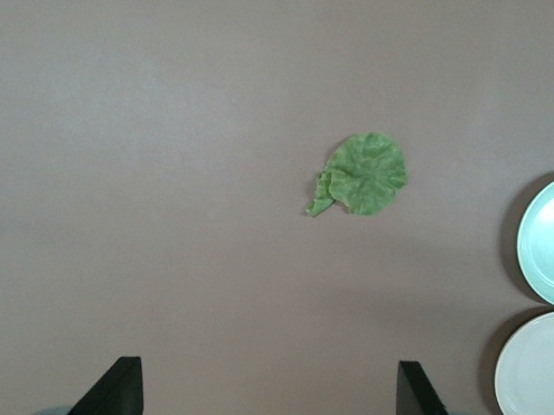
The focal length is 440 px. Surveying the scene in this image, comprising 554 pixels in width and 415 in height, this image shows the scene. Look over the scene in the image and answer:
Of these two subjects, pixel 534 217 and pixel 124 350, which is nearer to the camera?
pixel 534 217

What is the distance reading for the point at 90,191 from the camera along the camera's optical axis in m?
0.62

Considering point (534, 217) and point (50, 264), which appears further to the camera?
point (50, 264)

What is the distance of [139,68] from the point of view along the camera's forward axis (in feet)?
1.97

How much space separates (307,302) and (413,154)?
0.26m

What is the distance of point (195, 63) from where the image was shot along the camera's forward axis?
0.60m

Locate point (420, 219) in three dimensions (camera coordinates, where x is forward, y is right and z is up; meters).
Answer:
(0.605, 0.203, -0.018)

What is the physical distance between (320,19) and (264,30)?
7.7cm

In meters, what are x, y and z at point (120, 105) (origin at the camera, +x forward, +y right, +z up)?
(0.606, -0.214, 0.139)

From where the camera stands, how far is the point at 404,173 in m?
0.59

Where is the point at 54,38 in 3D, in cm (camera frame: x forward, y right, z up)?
(60.2, -30.0, 22.8)

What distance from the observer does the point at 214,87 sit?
600 millimetres

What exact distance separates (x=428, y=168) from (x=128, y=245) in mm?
435

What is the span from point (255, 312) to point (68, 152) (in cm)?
34.3

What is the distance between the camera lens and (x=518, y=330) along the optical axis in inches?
23.01

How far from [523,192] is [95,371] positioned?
26.26 inches

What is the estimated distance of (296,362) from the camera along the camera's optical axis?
0.62 meters

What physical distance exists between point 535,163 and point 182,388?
0.60 m

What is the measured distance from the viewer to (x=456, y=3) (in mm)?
582

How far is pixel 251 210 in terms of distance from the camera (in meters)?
0.61
